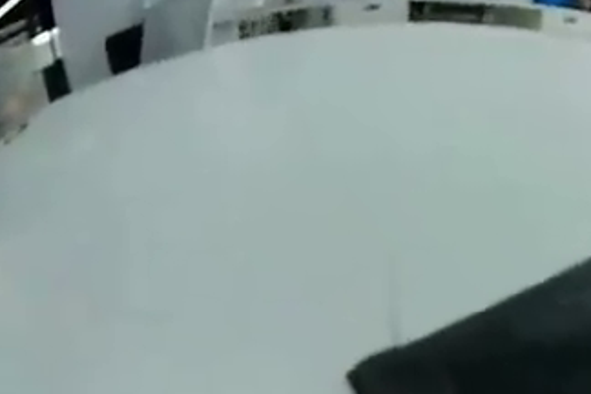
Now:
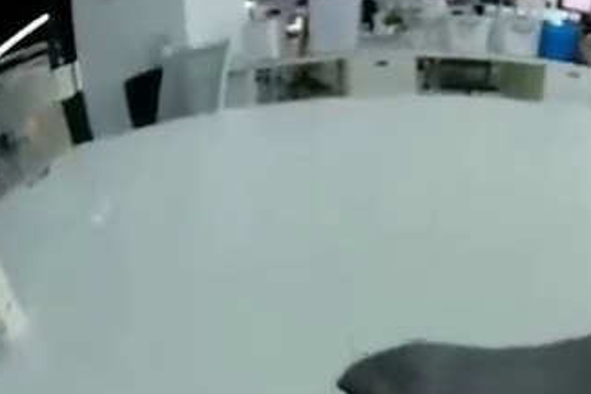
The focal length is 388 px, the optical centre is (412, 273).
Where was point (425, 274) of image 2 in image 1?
[471, 152]
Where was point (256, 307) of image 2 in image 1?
[261, 192]
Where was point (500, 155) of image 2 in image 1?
[521, 65]
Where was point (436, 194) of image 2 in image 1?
[463, 89]
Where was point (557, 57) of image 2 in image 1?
[553, 2]
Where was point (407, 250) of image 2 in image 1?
[443, 132]
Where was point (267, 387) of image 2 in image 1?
[281, 279]
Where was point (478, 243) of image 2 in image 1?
[523, 129]
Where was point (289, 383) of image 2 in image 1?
[312, 271]
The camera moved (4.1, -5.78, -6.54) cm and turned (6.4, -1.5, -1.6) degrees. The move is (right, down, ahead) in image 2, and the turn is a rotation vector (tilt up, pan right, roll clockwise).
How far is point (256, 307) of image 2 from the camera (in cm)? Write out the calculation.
Same point in image 1: (261, 192)
Lens distortion: too large to triangulate
Depth by eye ~ 31.2 cm
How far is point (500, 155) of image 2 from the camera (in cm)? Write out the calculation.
Same point in image 1: (521, 65)
Lens distortion: too large to triangulate
Depth by eye ~ 59.1 cm
